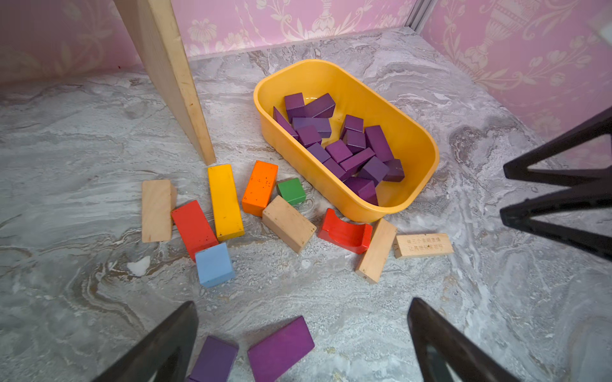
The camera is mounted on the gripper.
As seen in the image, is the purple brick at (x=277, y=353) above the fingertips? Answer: No.
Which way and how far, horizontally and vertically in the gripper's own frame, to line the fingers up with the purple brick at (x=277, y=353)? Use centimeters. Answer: The in-plane displacement from the gripper axis to the purple brick at (x=277, y=353) amounts to 2.4 cm left and 12.5 cm down.
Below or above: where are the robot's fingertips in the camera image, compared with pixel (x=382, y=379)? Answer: The robot's fingertips appear above pixel (x=382, y=379) in the camera image.
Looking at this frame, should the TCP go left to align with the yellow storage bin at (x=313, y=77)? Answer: no
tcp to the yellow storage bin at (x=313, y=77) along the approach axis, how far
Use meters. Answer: 0.332 m ahead.
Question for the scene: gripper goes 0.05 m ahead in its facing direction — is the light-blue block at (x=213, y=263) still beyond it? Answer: yes
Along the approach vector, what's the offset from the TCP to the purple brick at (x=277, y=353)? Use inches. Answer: 1.9 in ahead.
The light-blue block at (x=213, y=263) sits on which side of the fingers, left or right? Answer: The light-blue block at (x=213, y=263)? left.
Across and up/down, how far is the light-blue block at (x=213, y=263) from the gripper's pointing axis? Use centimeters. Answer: The gripper should go 8.8 cm left and 7.0 cm down.
